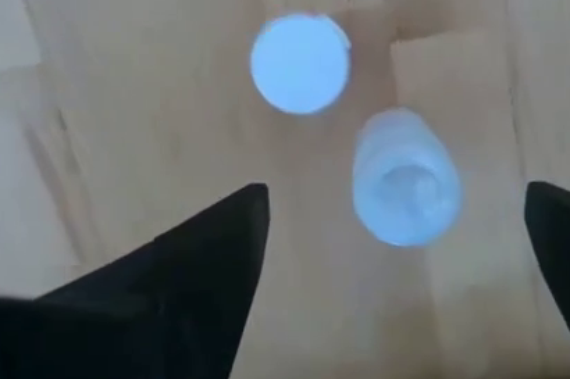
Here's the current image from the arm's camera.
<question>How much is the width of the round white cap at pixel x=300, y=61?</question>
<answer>2.6 cm.</answer>
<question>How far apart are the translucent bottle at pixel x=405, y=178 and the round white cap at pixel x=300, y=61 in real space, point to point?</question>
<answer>4.3 cm.</answer>
